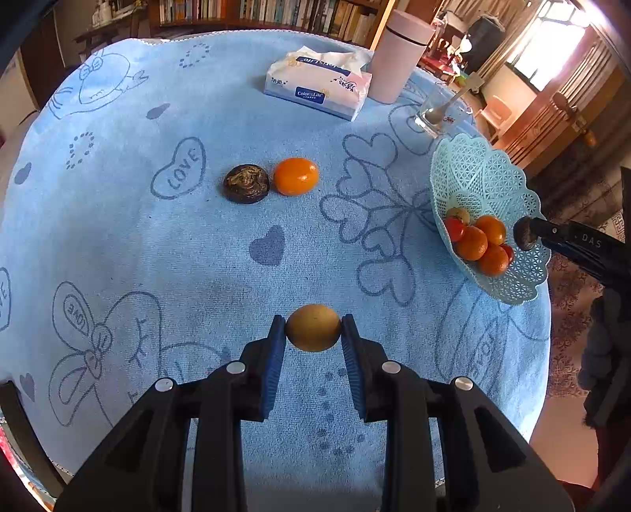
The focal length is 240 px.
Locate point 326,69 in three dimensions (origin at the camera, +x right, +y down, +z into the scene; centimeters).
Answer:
(1.6, -23.7, 23.4)

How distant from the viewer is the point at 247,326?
0.179 metres

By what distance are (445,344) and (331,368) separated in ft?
0.393

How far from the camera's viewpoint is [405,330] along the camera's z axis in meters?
0.203

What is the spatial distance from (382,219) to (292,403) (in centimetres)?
18.8

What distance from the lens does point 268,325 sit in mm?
183

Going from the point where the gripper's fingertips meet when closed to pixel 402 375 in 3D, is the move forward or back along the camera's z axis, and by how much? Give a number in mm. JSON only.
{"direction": "back", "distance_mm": 58}

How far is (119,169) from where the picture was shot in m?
0.193

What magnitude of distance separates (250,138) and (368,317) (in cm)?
21.9

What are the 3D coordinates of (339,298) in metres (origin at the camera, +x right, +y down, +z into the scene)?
(0.022, 0.032, 0.201)

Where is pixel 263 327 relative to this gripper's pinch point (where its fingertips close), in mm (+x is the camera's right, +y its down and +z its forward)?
(-38, 18, 51)

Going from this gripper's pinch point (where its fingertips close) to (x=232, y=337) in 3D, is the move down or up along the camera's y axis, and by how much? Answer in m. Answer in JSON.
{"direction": "down", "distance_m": 0.025}

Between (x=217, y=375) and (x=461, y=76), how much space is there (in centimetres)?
442.1

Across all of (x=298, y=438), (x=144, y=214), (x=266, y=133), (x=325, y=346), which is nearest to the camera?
(x=325, y=346)

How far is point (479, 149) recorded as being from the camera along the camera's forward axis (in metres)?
0.244

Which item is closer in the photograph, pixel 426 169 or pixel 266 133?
pixel 266 133

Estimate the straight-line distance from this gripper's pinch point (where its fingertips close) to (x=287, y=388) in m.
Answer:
0.079

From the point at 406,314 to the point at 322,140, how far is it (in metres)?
0.206

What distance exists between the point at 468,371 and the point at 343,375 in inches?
5.66

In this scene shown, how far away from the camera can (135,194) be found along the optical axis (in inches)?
7.48

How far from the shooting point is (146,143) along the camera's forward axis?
0.208 m

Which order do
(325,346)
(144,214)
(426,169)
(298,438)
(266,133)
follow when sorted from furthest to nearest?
(426,169) → (266,133) → (144,214) → (298,438) → (325,346)

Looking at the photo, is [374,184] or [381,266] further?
[374,184]

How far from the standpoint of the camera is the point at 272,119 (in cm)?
25.0

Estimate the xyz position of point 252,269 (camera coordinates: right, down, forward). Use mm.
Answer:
(-50, 8, 195)

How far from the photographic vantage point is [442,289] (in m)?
0.225

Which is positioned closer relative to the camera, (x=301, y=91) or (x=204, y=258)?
(x=204, y=258)
